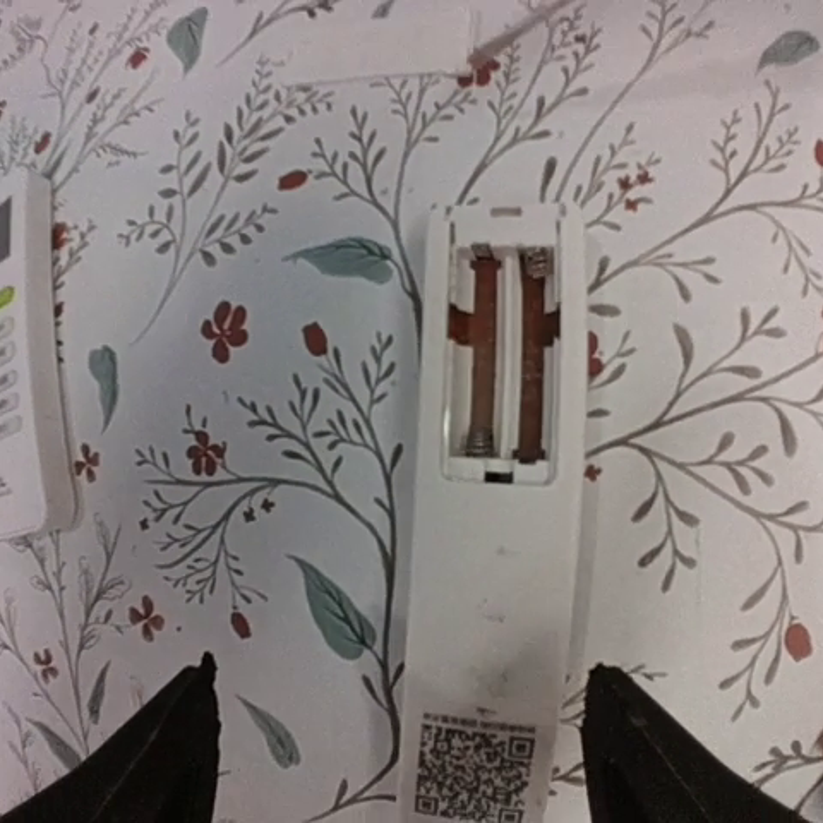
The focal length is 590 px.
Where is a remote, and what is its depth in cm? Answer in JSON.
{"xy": [491, 566], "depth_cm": 11.5}
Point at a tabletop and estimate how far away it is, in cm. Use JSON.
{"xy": [746, 343], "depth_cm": 12.2}
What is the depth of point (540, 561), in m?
0.113
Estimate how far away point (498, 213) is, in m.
0.124
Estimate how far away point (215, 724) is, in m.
0.093
